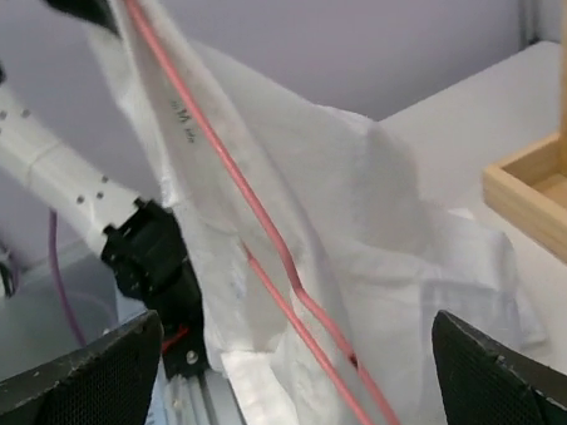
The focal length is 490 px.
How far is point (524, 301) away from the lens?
0.448m

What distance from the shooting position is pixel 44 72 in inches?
28.04

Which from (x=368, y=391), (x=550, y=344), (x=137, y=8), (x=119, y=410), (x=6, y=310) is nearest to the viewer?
(x=119, y=410)

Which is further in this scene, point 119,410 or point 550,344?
point 550,344

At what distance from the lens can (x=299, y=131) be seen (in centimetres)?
26.2

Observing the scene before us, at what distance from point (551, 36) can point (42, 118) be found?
0.877 metres

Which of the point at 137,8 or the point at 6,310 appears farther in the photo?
the point at 6,310

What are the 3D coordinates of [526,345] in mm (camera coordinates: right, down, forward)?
(215, 117, 415)

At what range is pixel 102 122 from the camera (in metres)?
0.768

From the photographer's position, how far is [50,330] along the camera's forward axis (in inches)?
26.42

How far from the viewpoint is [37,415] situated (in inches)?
3.12

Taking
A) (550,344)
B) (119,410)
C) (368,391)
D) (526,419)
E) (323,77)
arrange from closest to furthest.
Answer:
(526,419) → (119,410) → (368,391) → (550,344) → (323,77)

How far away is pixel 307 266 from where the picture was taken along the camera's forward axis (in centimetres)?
21.9

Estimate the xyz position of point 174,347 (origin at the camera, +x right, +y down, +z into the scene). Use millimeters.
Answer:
(-123, 154, 552)

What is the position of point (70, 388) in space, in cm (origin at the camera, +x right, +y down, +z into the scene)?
(-4.0, 3.3, 9.1)

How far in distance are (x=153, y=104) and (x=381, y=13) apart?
0.711 m

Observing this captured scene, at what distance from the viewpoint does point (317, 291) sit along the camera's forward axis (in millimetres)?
218

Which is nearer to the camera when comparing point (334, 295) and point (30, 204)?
point (334, 295)

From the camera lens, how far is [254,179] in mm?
218

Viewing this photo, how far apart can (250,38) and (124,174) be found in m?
0.295

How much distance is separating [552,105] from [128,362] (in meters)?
0.749

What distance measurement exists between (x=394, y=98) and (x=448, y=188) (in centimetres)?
33.5

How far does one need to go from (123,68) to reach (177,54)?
5.3 cm
